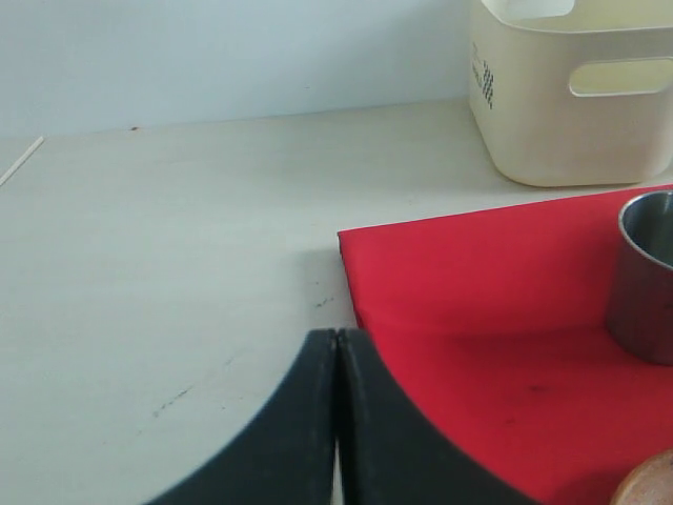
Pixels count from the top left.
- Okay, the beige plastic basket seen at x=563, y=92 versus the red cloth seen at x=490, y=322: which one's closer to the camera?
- The red cloth is the nearer one.
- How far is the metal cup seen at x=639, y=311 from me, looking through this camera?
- About 29.5 centimetres from the camera.
